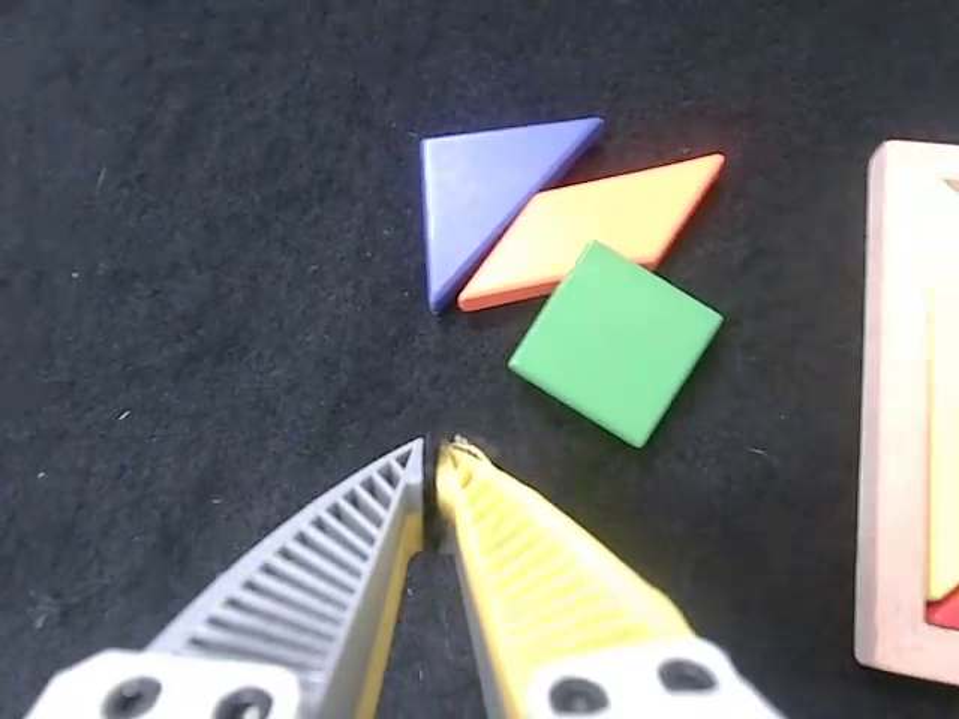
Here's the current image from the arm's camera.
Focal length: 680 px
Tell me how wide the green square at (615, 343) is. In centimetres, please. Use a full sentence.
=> The estimated width of the green square at (615, 343) is 3.5 centimetres.
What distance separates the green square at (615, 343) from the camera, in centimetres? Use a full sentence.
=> The green square at (615, 343) sits 15.1 centimetres from the camera.
